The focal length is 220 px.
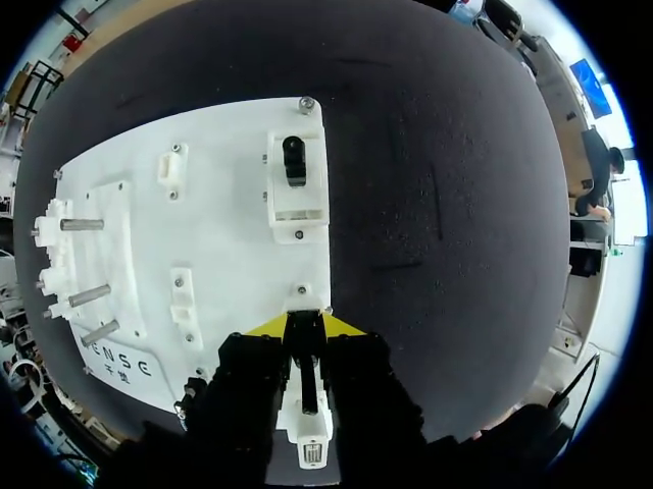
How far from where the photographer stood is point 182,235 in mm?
119

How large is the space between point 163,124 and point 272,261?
13.0cm

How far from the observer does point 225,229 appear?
0.121 m

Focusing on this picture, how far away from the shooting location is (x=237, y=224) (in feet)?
0.398

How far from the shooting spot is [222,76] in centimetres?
12.2

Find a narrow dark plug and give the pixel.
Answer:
[303, 371]

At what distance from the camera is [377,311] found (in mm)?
141

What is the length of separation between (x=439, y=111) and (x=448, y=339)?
199 mm

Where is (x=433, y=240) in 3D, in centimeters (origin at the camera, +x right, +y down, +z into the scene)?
(8.7, 0.2, 14.2)

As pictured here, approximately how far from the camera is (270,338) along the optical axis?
75 millimetres

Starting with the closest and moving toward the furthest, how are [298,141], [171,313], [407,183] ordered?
1. [298,141]
2. [171,313]
3. [407,183]

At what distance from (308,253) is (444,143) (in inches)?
5.48

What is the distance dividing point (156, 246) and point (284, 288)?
0.092 metres

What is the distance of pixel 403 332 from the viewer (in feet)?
0.472

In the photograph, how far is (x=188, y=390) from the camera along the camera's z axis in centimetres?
9.7

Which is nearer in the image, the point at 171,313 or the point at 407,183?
the point at 171,313

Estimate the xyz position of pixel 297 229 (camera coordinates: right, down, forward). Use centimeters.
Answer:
(-1.0, -0.5, 12.0)
